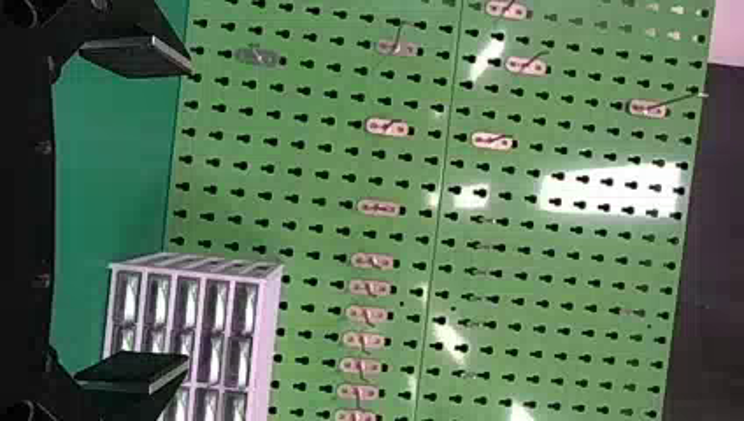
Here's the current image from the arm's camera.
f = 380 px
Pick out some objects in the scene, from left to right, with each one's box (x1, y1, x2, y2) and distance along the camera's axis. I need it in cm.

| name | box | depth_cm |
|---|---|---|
| white plastic drawer cabinet | [104, 253, 283, 421] | 52.3 |
| green metal pegboard | [168, 0, 712, 421] | 69.1 |

